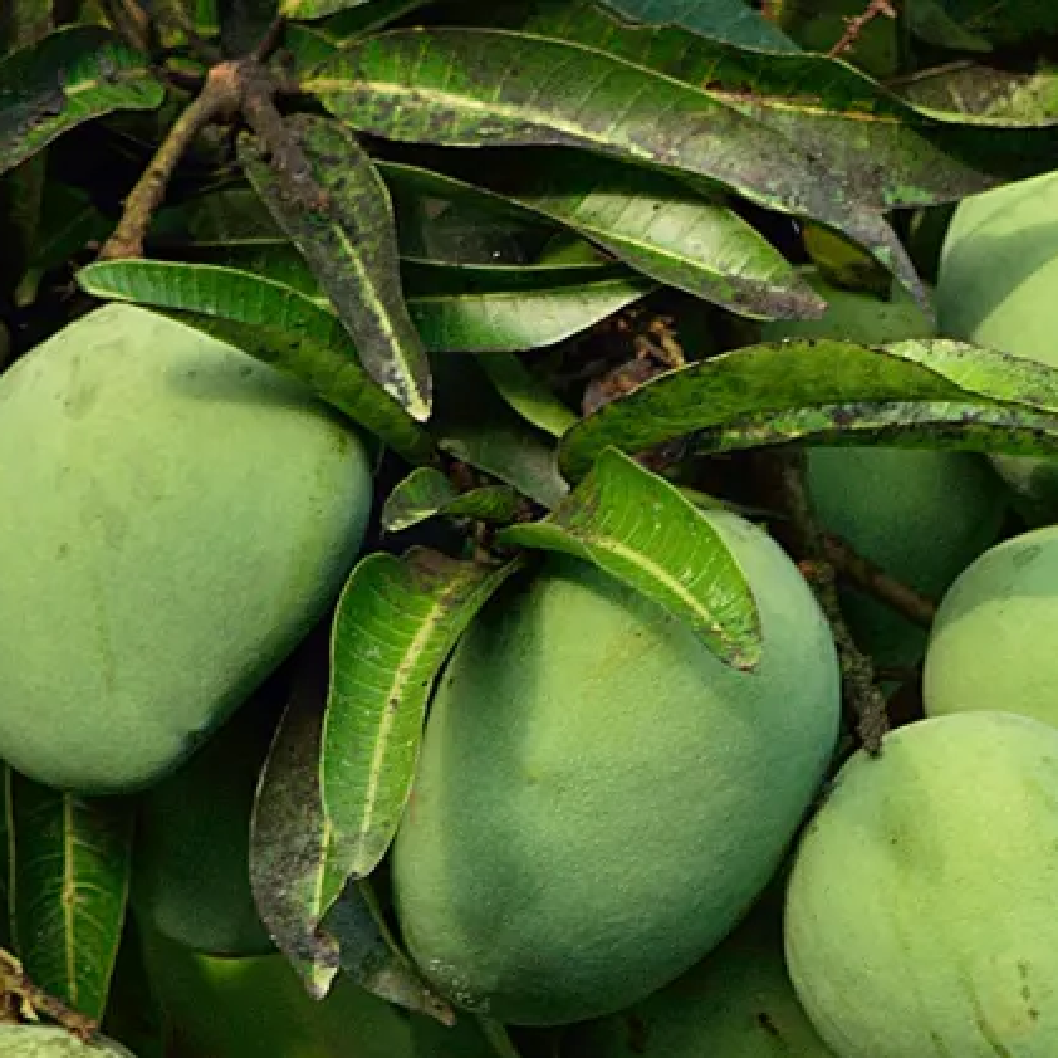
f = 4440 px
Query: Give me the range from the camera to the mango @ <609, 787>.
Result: 83.7cm
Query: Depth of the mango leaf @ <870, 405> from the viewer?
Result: 84.1cm
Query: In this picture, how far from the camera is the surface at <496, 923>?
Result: 84.7cm
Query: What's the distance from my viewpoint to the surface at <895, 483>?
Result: 93.4cm
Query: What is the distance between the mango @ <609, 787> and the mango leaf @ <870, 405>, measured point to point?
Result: 8.8cm
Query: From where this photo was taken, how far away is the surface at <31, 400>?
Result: 86.3cm
